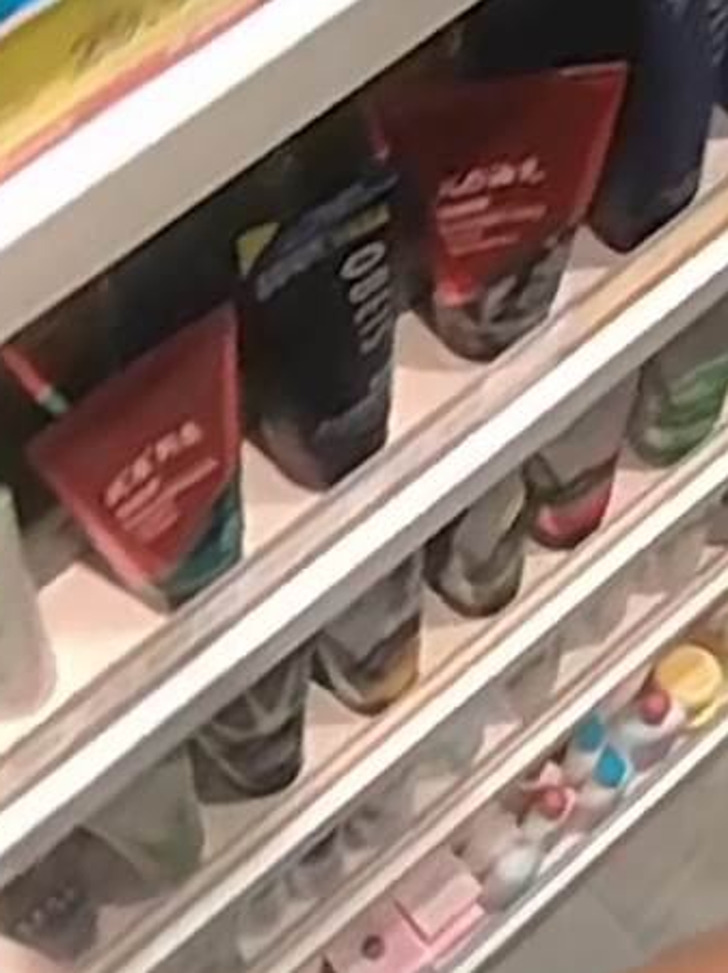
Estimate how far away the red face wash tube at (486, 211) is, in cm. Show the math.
Opposite edges: (493, 78), (493, 359)
True size ≈ 9.9 cm
Size in pixels = 359 − 78 = 281 px
Focal length ≈ 1690 px
Depth = focal length × true size / size in pixels = 1690 × 9.9 / 281 = 59.5 cm
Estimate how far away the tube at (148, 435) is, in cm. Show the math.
Opposite edges: (33, 470), (237, 316)
True size ≈ 8.4 cm
Size in pixels = √((237 − 33)² + (470 − 316)²) = 256 px
Depth = focal length × true size / size in pixels = 1690 × 8.4 / 256 = 55.5 cm
